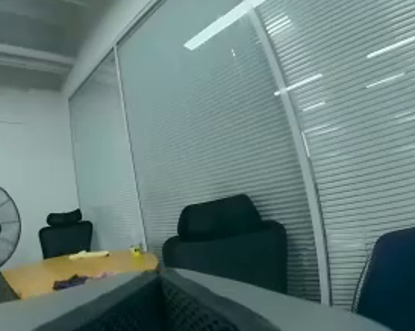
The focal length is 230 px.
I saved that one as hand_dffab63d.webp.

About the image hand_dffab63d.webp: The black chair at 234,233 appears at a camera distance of 37.5 inches.
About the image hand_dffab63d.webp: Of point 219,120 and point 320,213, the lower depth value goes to point 320,213.
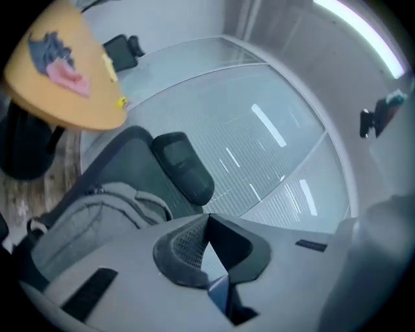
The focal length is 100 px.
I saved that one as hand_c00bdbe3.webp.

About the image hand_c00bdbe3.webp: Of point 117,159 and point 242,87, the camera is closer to point 117,159.
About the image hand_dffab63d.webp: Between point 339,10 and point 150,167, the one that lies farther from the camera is point 150,167.
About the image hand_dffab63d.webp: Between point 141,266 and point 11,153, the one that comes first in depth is point 141,266.
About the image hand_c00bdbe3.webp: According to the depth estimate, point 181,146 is 15.4 inches from the camera.
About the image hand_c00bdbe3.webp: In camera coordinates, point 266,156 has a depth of 22.9 inches.
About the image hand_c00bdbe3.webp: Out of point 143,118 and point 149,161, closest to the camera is point 149,161.
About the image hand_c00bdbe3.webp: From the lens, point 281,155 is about 23.1 inches away.
